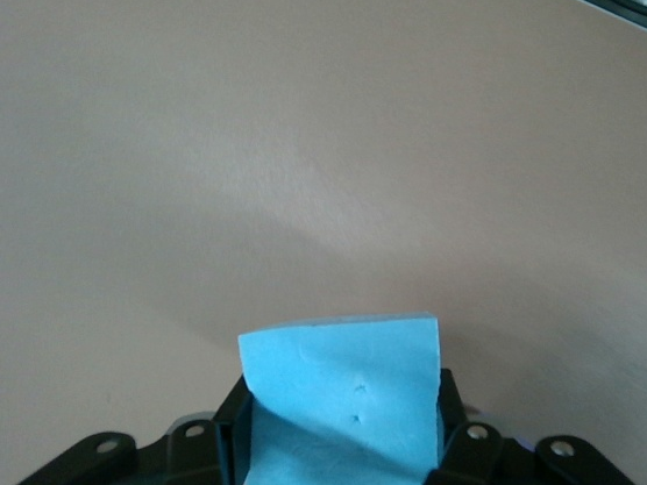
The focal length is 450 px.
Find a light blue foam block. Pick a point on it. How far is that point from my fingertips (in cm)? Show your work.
Where the fingertips would meet: pixel (347, 405), depth ≈ 16.4 cm
Light blue foam block: pixel (345, 387), depth ≈ 13.6 cm
Ahead = object depth - fingertip depth = 13.6 - 16.4 = -2.8 cm
Right of the fingertips ≈ 0.1 cm
Down from the fingertips ≈ -1.6 cm
Distance = √(ahead² + right² + down²) = √((-2.8)² + 0.1² + (-1.6)²) = 3.2 cm
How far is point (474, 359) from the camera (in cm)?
26.1
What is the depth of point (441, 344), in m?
0.262
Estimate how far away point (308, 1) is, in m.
0.276
